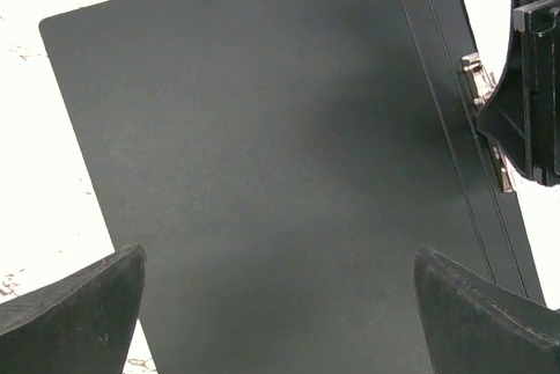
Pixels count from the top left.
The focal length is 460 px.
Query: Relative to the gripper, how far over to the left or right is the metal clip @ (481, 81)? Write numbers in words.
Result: One hundred thirty-four millimetres to the right
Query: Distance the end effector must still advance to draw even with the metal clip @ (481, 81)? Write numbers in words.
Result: One hundred eighty-four millimetres
